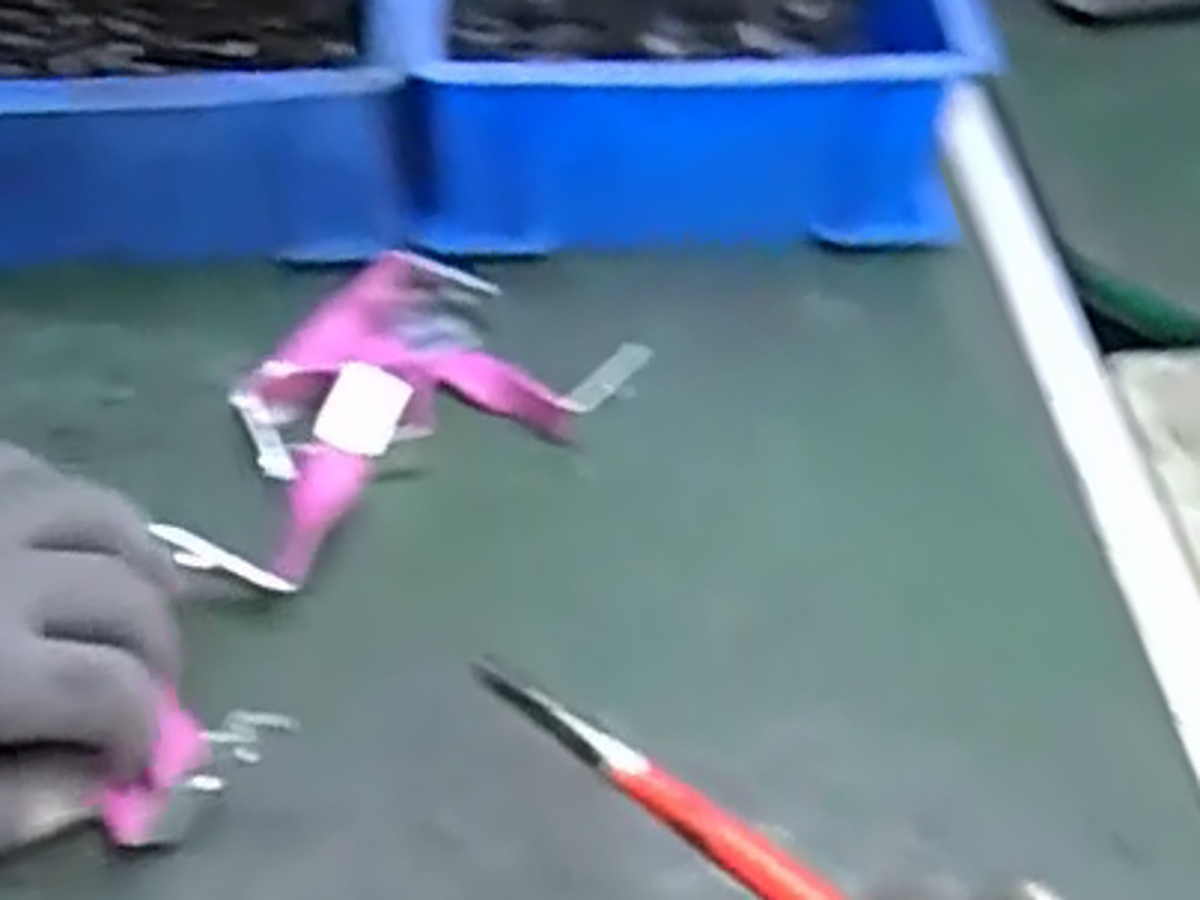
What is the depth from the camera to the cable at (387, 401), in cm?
53.5
